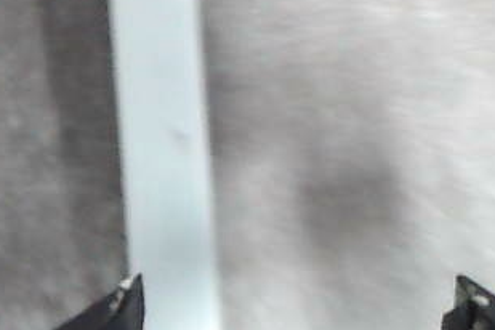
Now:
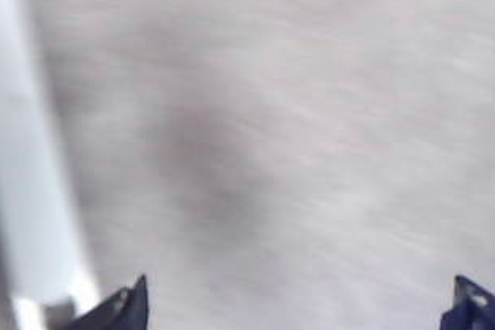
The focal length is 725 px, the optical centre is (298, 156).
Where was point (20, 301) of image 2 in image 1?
out of view
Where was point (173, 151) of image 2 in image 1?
[340, 219]
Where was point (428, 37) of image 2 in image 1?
out of view
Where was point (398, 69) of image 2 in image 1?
out of view
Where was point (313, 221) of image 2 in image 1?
out of view
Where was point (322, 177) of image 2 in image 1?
out of view
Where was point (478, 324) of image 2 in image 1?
on the gripper
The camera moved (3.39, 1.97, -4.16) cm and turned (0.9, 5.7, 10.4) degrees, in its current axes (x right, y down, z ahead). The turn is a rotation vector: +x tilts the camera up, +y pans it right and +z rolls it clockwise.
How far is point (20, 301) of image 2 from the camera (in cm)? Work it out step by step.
Same point in image 1: out of view, so can't triangulate
Depth by eye ≈ 19.7 cm
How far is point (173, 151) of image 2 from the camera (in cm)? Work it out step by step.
Same point in image 1: (340, 219)
Lens distortion: small
Corrected for the turn = (340, 219) rotated by (-0.9, -5.7, -10.4) degrees = (280, 228)
Shift in x = 280 - 173 = 107 px
Pixels from centre = 280 - 298 = -18 px
Depth = (focal length × move right - pixels from centre × move ahead) / shift = (725 × 3.39 - (-18) × (-4.16)) / 107 = (2457.75 - 74.88) / 107 = 2382.87 / 107 = 22.3 cm
